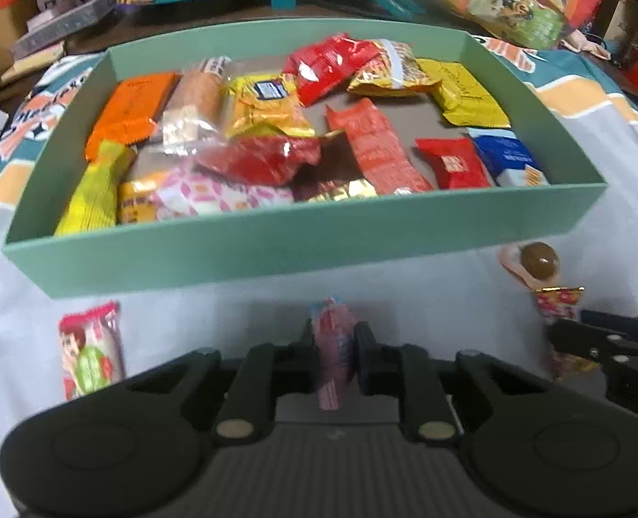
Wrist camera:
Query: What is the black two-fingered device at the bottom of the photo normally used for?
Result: It is a gripper, used for grasping and picking up objects.
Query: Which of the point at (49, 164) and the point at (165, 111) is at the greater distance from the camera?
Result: the point at (165, 111)
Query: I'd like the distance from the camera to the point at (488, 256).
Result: ~207 mm
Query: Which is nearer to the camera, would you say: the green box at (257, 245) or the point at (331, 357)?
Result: the point at (331, 357)
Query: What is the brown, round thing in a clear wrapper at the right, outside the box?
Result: It looks like a round brown candy in a transparent wrapper.
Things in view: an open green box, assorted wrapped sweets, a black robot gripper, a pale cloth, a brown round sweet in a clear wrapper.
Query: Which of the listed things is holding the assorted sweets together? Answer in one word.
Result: Box
